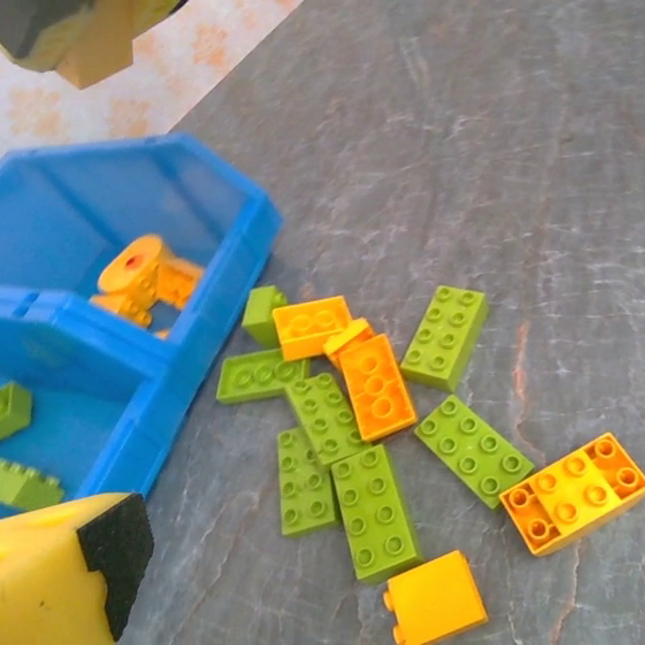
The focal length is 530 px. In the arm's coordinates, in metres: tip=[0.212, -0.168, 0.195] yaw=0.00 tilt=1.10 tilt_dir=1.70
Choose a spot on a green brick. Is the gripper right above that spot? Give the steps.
Green brick: pixel (487, 462)
Where the gripper would land: (517, 635)
Gap right in the picture ≈ -0.005 m
Gap up in the picture ≈ 0.079 m
Picture right, in the arm's axes = (cos(yaw), sin(yaw)) = (cos(0.00), sin(0.00)) = (1.000, 0.000)
Picture up, in the arm's axes = (-sin(yaw), cos(yaw)) = (0.000, 1.000)
Move = gap right * picture right + gap up * picture up = -0.005 * (1.000, 0.000) + 0.079 * (0.000, 1.000) = (-0.005, 0.079) m
New position = tip + move = (0.212, -0.168) + (-0.005, 0.079) = (0.207, -0.089) m
Distance to move = sqrt((-0.005)^2 + 0.079^2) = 0.079 m
Lined up (within 0.02 m)? 0.079 >= 0.02, so no
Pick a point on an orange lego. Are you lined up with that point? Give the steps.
Orange lego: pixel (585, 489)
Where the gripper would land: (517, 635)
Gap right in the picture ≈ 0.041 m
Gap up in the picture ≈ 0.056 m
Picture right, in the arm's axes = (cos(yaw), sin(yaw)) = (cos(0.00), sin(0.00)) = (1.000, 0.000)
Picture up, in the arm's axes = (-sin(yaw), cos(yaw)) = (0.000, 1.000)
Move = gap right * picture right + gap up * picture up = 0.041 * (1.000, 0.000) + 0.056 * (0.000, 1.000) = (0.041, 0.056) m
New position = tip + move = (0.212, -0.168) + (0.041, 0.056) = (0.253, -0.112) m
Distance to move = sqrt(0.041^2 + 0.056^2) = 0.069 m
Lined up (within 0.02 m)? 0.069 >= 0.02, so no
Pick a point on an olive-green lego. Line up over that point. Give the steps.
Olive-green lego: pixel (436, 359)
Where the gripper would land: (517, 635)
Gap right in the picture ≈ -0.027 m
Gap up in the picture ≈ 0.140 m
Picture right, in the arm's axes = (cos(yaw), sin(yaw)) = (cos(0.00), sin(0.00)) = (1.000, 0.000)
Picture up, in the arm's axes = (-sin(yaw), cos(yaw)) = (0.000, 1.000)
Move = gap right * picture right + gap up * picture up = -0.027 * (1.000, 0.000) + 0.140 * (0.000, 1.000) = (-0.027, 0.140) m
New position = tip + move = (0.212, -0.168) + (-0.027, 0.140) = (0.185, -0.028) m
Distance to move = sqrt((-0.027)^2 + 0.140^2) = 0.143 m
Lined up to begin with (within 0.02 m)? 0.143 >= 0.02, so no
